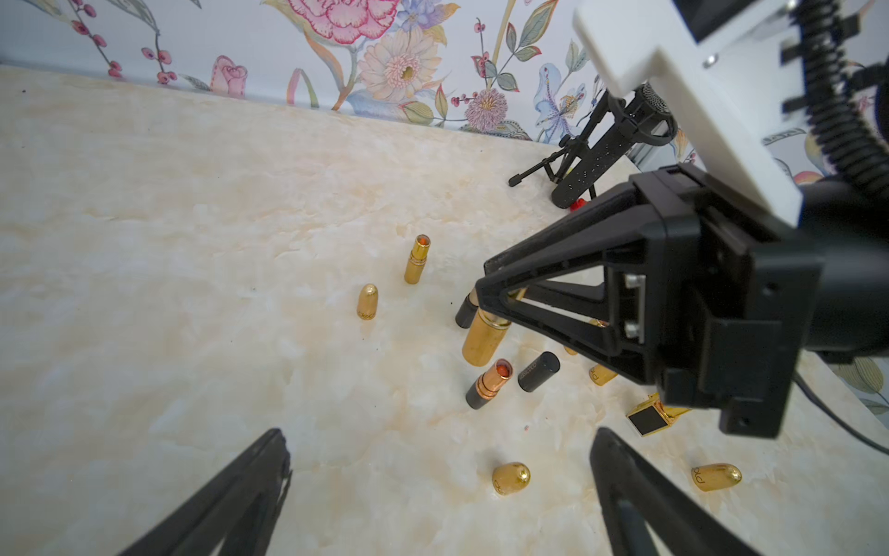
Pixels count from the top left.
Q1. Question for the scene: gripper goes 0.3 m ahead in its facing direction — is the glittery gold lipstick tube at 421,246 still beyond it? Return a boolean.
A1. False

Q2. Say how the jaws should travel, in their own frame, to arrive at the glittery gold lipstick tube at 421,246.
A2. Left 0.019 m, down 0.034 m, forward 0.229 m

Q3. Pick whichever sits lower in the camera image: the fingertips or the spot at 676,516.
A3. The spot at 676,516

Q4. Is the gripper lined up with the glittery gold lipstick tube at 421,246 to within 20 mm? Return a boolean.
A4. False

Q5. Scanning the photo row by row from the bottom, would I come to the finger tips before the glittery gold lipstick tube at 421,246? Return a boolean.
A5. True

